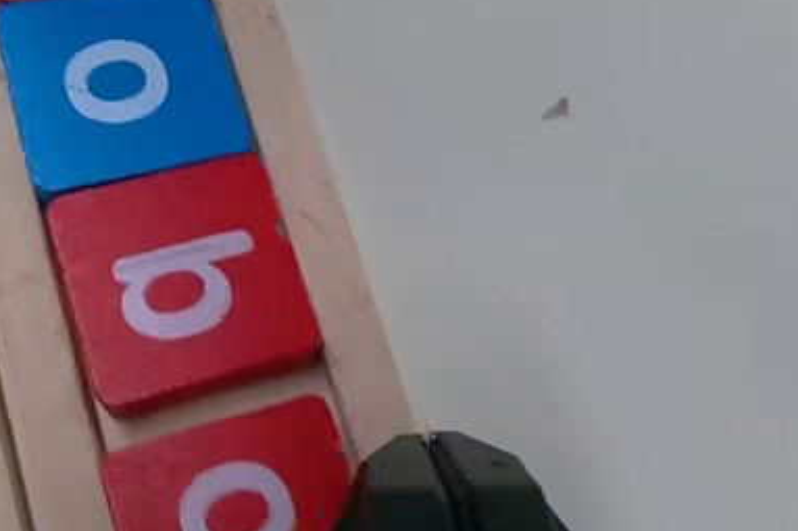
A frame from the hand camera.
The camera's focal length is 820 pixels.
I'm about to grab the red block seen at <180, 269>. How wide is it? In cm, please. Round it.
The estimated width of the red block seen at <180, 269> is 3 cm.

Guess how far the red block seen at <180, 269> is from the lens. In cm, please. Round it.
From where the picture was taken, the red block seen at <180, 269> is about 11 cm away.

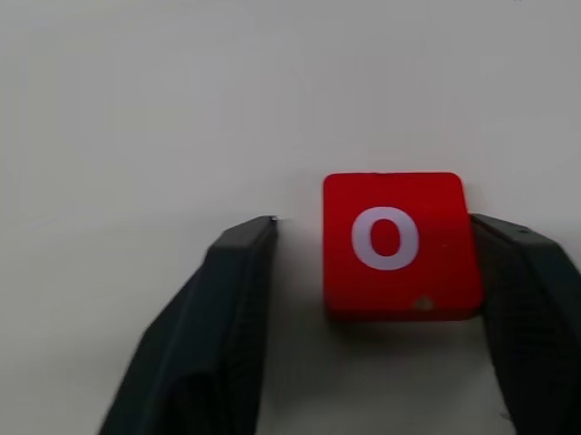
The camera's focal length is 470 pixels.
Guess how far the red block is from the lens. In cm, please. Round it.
From where the picture was taken, the red block is about 9 cm away.

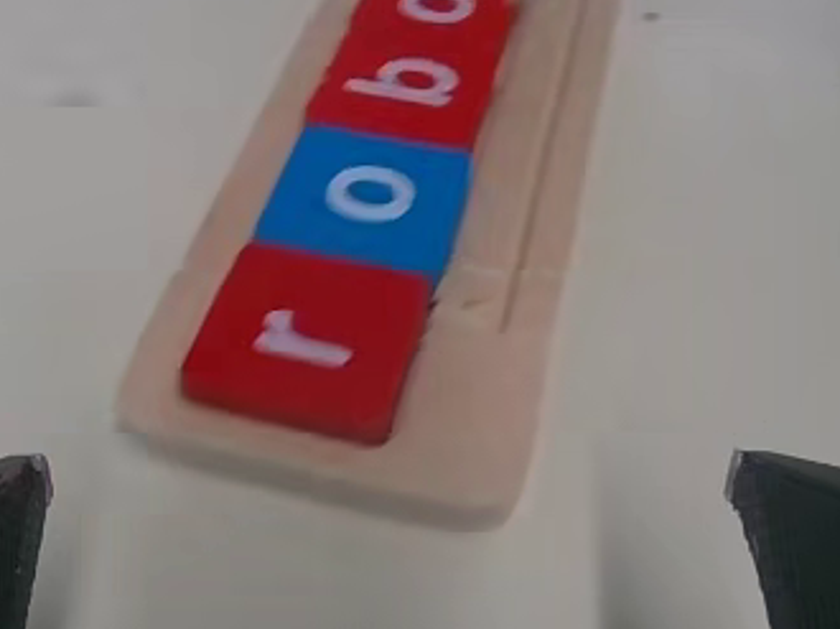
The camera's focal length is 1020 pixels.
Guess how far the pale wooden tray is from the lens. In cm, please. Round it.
From where the picture was taken, the pale wooden tray is about 15 cm away.

